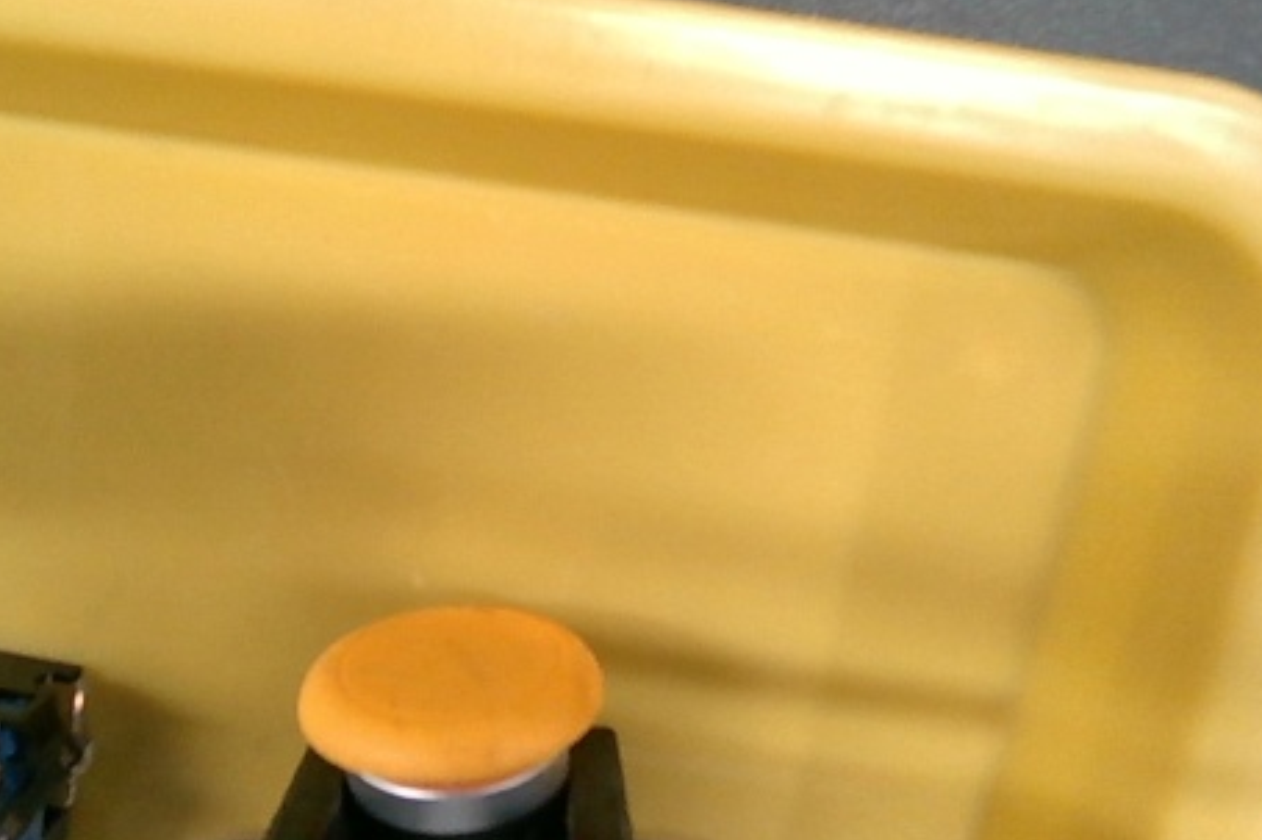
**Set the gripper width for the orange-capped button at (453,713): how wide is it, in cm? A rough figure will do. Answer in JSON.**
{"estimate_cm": 4}

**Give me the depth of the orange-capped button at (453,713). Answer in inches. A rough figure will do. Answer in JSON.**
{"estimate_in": 5}

